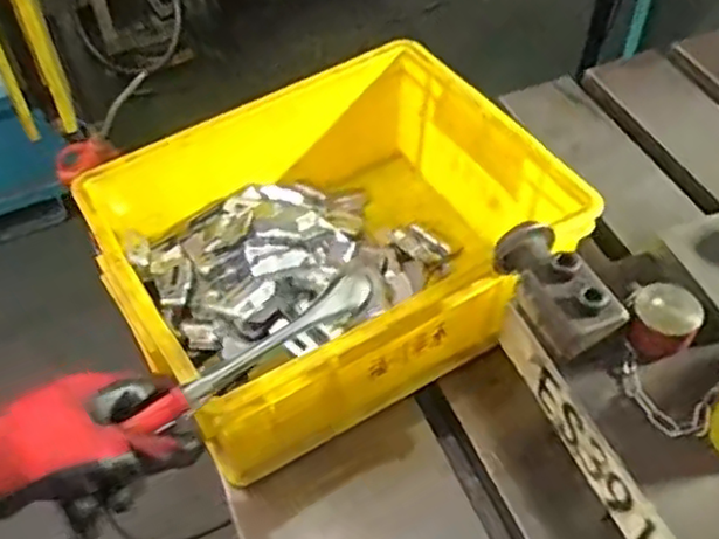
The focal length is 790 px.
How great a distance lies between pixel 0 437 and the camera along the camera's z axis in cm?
39.6

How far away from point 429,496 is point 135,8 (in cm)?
254.7

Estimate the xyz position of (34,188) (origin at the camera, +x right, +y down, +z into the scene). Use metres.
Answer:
(-0.881, -0.219, 2.071)

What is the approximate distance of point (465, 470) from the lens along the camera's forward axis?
0.65 meters

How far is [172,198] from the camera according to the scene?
0.69 meters

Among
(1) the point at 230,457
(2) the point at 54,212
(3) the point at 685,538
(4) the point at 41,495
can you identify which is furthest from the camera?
(2) the point at 54,212

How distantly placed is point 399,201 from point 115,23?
2.28m

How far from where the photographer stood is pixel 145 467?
41.4 cm

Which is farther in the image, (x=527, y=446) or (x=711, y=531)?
(x=527, y=446)

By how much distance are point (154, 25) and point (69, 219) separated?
2.389 feet

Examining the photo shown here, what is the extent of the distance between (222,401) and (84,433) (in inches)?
4.36

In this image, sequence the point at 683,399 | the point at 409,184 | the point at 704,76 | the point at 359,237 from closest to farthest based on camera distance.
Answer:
the point at 683,399
the point at 359,237
the point at 409,184
the point at 704,76

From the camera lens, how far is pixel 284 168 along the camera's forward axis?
74.4cm

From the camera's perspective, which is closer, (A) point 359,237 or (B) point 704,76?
(A) point 359,237

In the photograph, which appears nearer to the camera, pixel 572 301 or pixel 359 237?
pixel 572 301

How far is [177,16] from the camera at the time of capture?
250.5 centimetres

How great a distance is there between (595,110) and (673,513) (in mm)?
513

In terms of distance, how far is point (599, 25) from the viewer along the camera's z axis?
2097mm

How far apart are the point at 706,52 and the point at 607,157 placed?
0.26 meters

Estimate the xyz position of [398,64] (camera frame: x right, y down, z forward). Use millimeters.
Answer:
(34, -189, 738)

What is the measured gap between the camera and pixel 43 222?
86.11 inches

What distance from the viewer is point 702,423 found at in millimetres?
480

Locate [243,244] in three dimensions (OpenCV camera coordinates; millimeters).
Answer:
(-95, -20, 639)
